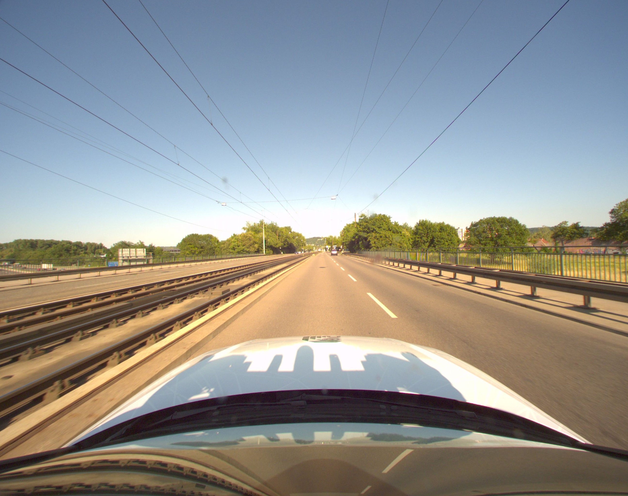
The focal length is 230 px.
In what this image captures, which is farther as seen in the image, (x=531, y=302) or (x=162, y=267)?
(x=162, y=267)

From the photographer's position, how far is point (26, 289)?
11.9 metres

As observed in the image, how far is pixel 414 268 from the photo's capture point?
54.4ft

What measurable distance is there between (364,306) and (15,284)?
19109mm

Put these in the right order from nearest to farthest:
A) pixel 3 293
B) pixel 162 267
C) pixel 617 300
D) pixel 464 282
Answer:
pixel 617 300
pixel 464 282
pixel 3 293
pixel 162 267

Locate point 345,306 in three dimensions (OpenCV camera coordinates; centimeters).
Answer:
(74, 159, 635)

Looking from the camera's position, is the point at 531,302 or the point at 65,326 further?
the point at 531,302

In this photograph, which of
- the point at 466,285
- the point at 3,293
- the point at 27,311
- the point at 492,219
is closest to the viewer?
the point at 27,311

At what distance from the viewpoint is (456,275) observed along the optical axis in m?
11.6

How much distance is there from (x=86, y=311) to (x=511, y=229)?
86.3m

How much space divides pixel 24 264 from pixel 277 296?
19.9 meters

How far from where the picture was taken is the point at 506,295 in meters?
7.08

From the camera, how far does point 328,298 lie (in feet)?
24.0

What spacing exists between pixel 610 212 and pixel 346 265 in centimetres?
10760

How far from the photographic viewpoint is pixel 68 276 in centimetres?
1678

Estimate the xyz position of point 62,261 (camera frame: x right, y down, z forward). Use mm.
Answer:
(-19574, 1135, 17966)

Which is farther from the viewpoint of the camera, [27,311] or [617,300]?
[27,311]

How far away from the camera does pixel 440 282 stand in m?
10.2

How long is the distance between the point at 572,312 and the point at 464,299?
2.21 meters

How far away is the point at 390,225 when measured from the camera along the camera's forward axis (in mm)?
57427

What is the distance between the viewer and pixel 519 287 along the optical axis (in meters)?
8.16

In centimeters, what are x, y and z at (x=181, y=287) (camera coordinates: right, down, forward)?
(-516, 152, 885)

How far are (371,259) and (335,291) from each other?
2163 centimetres
